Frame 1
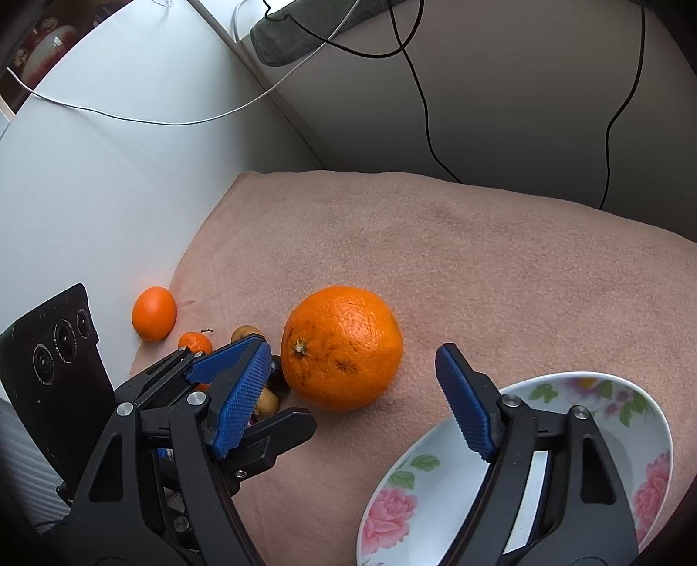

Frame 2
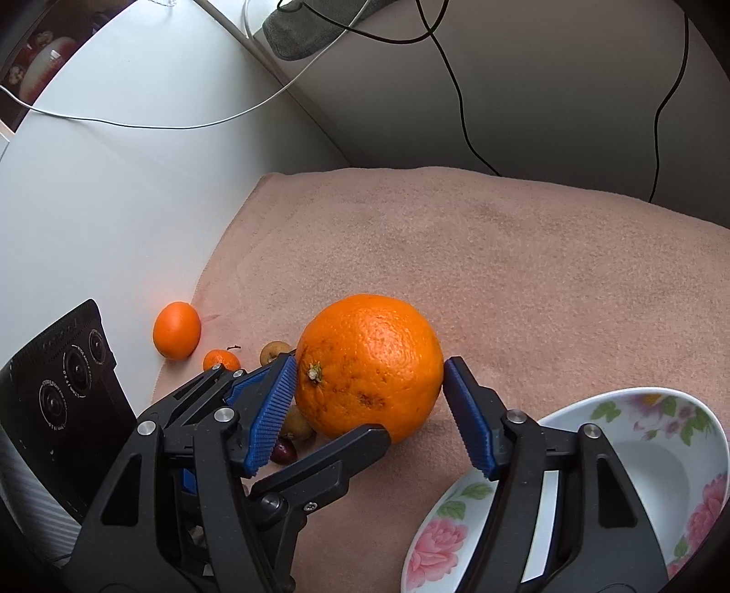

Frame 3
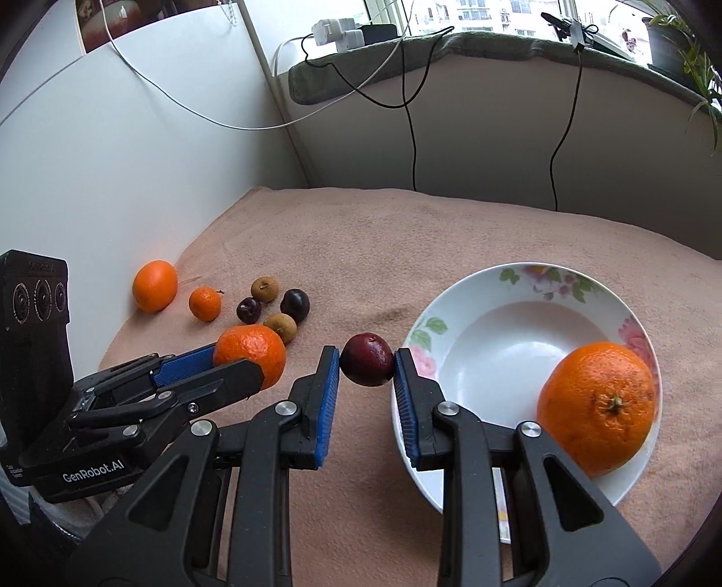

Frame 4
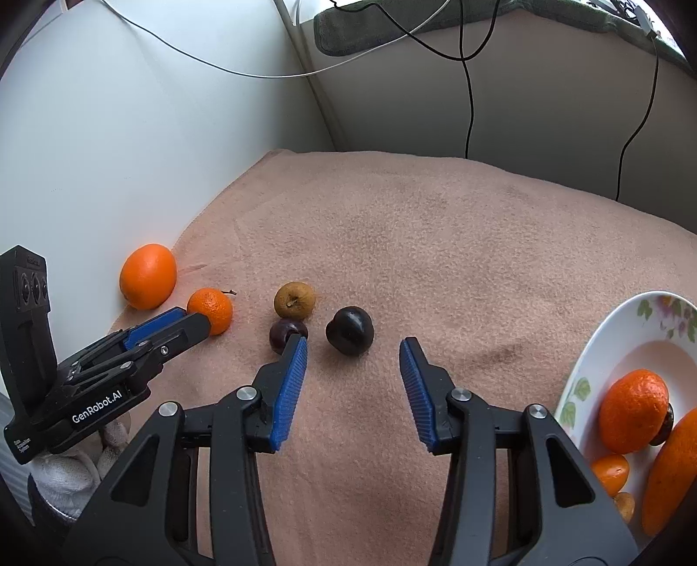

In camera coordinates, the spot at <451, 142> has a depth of 34cm.
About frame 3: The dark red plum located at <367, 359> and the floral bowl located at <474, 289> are 10cm apart.
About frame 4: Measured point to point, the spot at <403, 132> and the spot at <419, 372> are 39cm apart.
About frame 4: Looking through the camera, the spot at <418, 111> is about 33cm away.
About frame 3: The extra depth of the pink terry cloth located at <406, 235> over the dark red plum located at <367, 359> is 16cm.
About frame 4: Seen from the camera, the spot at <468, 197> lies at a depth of 20cm.
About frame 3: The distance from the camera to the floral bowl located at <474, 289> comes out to 18cm.
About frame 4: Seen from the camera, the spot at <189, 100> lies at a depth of 24cm.
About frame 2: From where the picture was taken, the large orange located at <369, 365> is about 10cm away.
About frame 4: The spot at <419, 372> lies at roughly 8cm from the camera.
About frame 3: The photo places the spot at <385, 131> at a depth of 41cm.
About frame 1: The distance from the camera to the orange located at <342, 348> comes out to 12cm.
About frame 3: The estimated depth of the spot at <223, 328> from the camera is 26cm.
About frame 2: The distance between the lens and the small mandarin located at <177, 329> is 28cm.
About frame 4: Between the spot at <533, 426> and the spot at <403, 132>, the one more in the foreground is the spot at <533, 426>.
